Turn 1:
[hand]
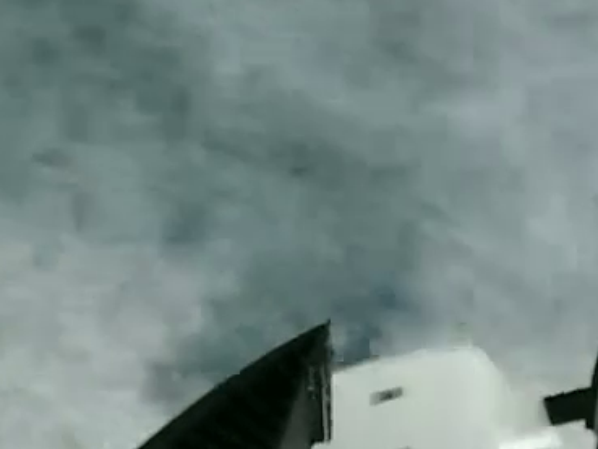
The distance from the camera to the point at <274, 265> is 137 mm.
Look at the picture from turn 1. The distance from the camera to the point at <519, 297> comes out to 146 mm.
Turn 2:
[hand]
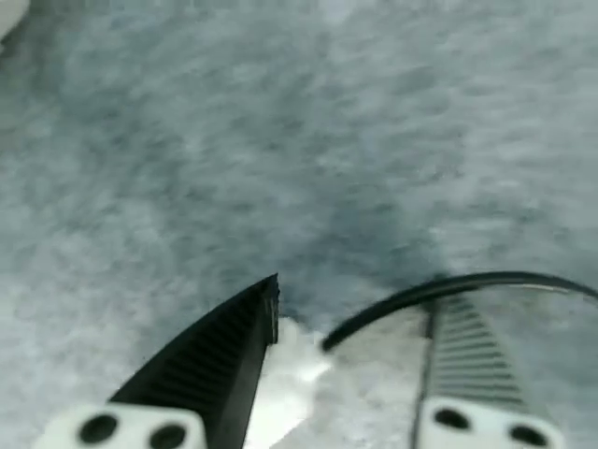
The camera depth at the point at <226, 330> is 103 mm.
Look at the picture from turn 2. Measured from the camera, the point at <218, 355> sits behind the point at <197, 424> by 22 mm.
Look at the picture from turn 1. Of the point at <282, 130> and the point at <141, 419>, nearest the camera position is the point at <282, 130>.
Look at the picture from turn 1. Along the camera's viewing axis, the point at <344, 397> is 140 mm out.
